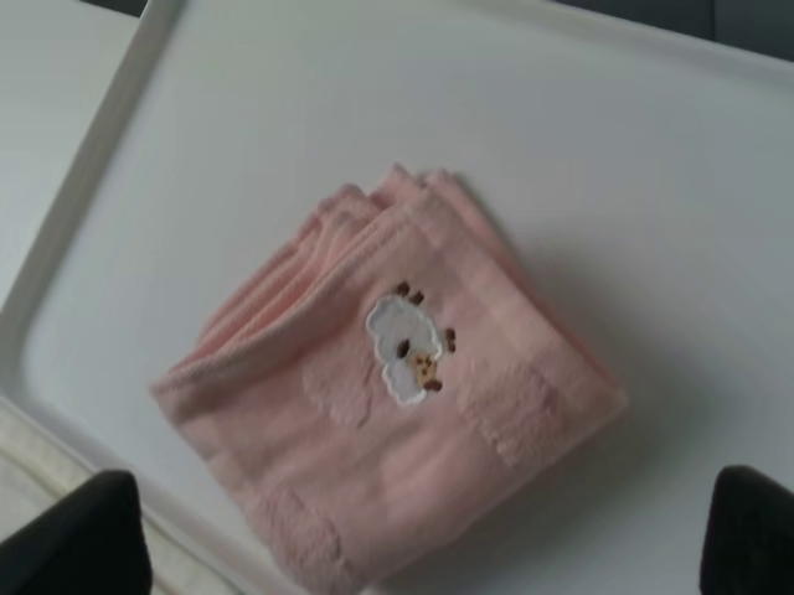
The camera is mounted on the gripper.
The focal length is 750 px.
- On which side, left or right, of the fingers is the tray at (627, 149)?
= right
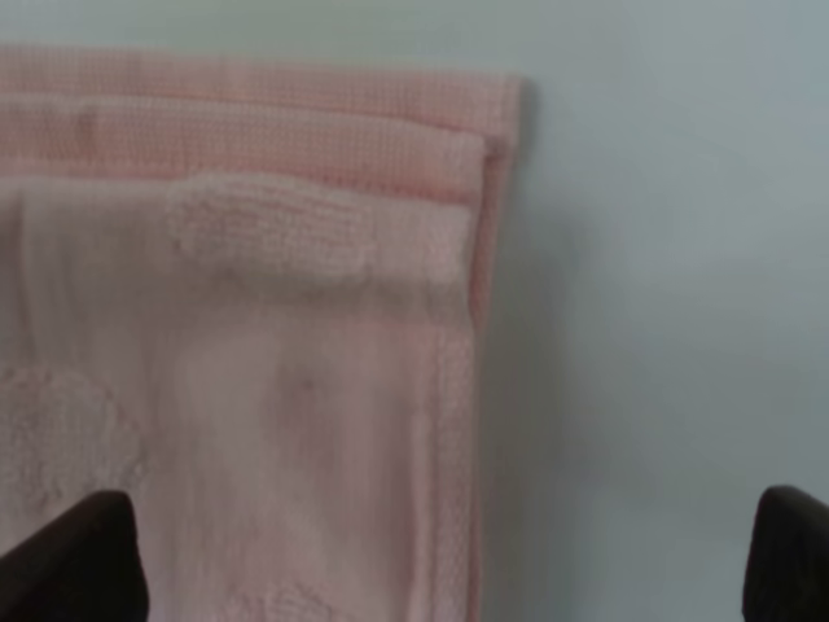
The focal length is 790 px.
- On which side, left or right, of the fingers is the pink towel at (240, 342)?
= left
